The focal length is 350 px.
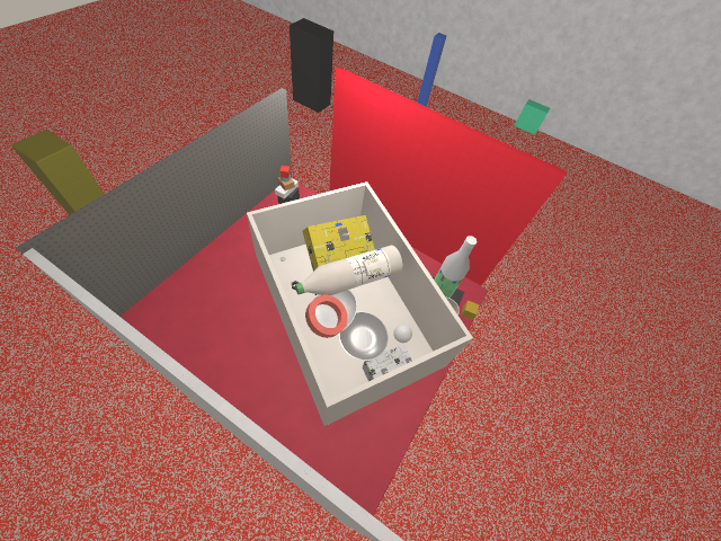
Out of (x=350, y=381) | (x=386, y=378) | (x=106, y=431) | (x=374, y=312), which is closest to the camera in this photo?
(x=386, y=378)

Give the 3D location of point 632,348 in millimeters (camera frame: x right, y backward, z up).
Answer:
(1657, -2140, -477)

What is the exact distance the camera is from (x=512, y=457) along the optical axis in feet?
5.653

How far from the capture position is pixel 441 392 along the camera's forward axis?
185.9cm

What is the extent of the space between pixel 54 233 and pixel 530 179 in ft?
4.459

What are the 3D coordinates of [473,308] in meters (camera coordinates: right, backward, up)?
(0.370, -1.149, -0.123)

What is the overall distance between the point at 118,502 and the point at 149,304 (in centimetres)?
100.2

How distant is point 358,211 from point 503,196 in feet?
1.827

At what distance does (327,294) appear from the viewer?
962 mm

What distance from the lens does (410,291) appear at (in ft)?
3.604

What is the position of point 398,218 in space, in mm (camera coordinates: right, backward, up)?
(186, -1731, 258)

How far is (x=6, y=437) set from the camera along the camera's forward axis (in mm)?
1534

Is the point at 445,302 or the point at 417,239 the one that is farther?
the point at 417,239

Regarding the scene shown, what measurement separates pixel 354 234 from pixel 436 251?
74.7 cm

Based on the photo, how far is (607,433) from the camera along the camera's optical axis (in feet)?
6.036

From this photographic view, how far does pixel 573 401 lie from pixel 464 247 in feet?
4.925

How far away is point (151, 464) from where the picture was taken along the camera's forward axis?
153.9 cm

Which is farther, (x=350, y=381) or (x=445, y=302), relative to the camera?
(x=350, y=381)

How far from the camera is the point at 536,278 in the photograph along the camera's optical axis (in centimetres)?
235.6

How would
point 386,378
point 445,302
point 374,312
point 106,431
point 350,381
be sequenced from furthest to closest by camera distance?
point 106,431 → point 374,312 → point 350,381 → point 445,302 → point 386,378

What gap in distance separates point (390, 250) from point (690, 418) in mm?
2139

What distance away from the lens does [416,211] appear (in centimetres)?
163.3

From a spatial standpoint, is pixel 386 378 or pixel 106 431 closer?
pixel 386 378
